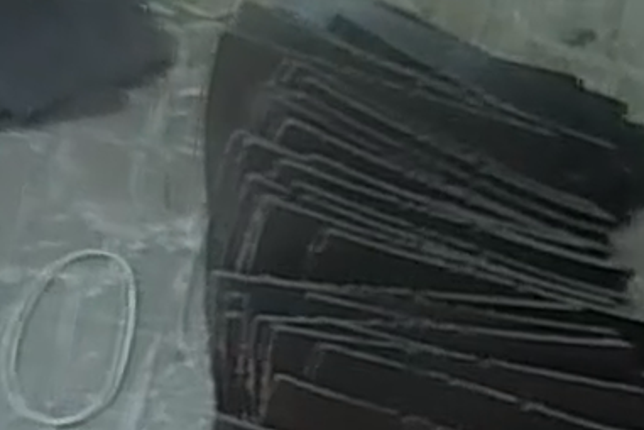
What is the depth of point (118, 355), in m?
0.441
